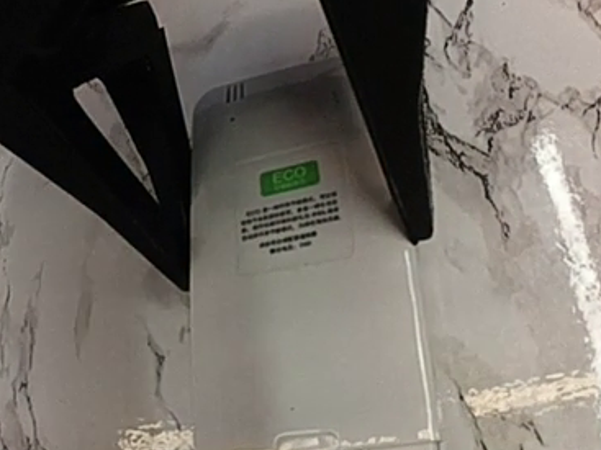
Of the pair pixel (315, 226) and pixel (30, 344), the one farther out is pixel (30, 344).
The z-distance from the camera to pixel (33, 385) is 15cm.
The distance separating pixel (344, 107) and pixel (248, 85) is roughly 3cm.
